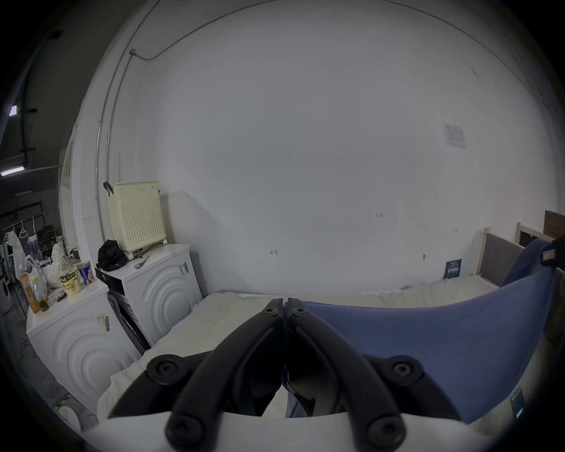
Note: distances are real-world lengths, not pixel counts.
The Euclidean distance from the spot at x=204, y=327 to the spot at x=247, y=126 measures 117.3 cm.
The Euclidean distance from the spot at x=281, y=237 to the spot at x=151, y=297 measures 84.9 cm.
The Euclidean distance from the spot at x=173, y=333 to the spot at x=412, y=291 measures 132.7 cm.
From the viewpoint of this photo, the spot at x=204, y=327 is 68.6 cm away.
The camera depth at the spot at x=151, y=297 is 68.1 cm.
The additional distance from the camera to the spot at x=247, y=126, beyond the spot at x=421, y=213, is 15.0 cm.
The estimated depth of the spot at x=412, y=291 from the camera is 74.7 cm.
The photo places the spot at x=281, y=237 at a depth of 101.0 cm.
